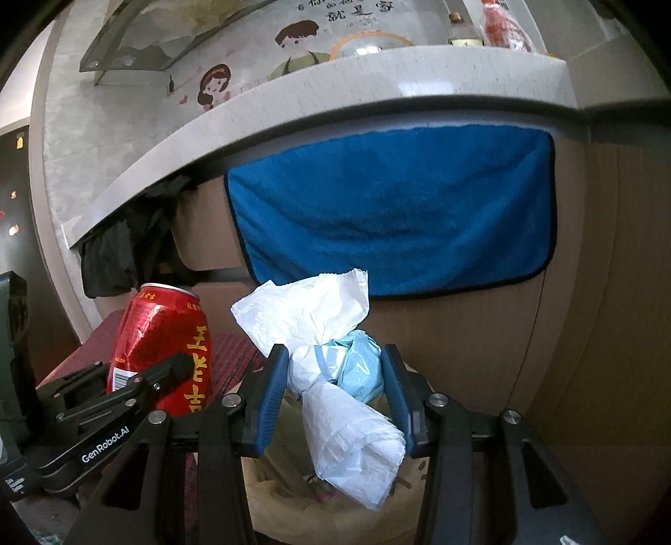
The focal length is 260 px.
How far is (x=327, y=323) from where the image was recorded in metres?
0.125

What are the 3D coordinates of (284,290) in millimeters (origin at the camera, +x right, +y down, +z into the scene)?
(-27, 4, 140)

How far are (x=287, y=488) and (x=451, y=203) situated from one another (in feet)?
0.983

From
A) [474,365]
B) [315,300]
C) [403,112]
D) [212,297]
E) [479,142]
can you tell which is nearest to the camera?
[315,300]

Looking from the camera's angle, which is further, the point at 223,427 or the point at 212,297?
the point at 212,297

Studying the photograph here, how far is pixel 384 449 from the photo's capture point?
6.6 centimetres

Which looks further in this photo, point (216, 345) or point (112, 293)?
point (112, 293)

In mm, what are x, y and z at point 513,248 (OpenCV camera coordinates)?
(174, -35, 206)

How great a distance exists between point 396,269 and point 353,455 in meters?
0.207

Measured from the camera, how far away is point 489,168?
0.183 metres

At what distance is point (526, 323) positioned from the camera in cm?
24.3

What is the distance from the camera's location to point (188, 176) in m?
0.271

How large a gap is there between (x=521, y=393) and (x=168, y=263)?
0.577m

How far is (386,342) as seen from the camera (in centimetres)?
31.5

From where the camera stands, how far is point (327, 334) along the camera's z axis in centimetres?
12.1

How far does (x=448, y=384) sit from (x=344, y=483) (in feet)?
0.992

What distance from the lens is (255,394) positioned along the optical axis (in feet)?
0.252

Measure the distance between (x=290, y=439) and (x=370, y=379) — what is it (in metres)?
0.210

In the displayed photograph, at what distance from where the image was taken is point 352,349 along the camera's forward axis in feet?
0.364

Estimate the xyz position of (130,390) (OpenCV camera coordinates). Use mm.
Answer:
(-108, 56, 96)

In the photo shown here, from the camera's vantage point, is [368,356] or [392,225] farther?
[392,225]

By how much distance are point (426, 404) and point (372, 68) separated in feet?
0.790

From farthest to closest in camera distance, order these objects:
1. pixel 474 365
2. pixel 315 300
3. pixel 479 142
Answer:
pixel 474 365, pixel 479 142, pixel 315 300
